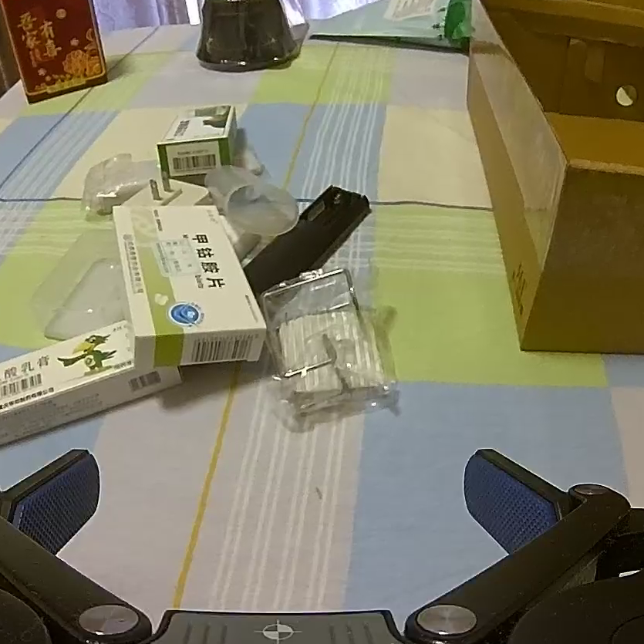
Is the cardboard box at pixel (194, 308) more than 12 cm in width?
no
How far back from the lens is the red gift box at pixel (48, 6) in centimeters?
55.9 cm
